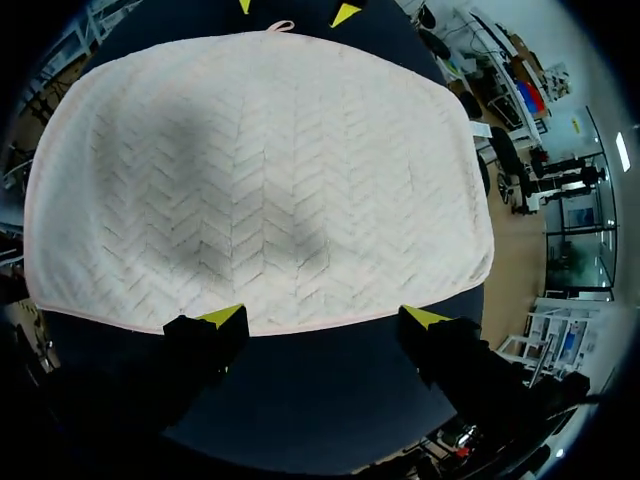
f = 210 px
Estimate the distance from the camera to pixel (368,307). Use mm. Leave out the unit.
=> 187
How distant is pixel (252,396) from pixel (368,307) in mm? Leave out the unit.
=> 145
Any idea how far pixel (336,163) is from pixel (479,267) in mm? Leave out the unit.
=> 250
Which one's further back, pixel (479,267) or pixel (171,191)?
=> pixel (479,267)
Check whether the distance from the camera to pixel (441,280) is below 300 mm. Return a boolean.
=> true
Can you tell how far pixel (336,163) is from the camera in mm? Leave out the unit.
=> 185
Distance of pixel (441,280) relative to pixel (310,330) in mm? Leave out the unit.
=> 162
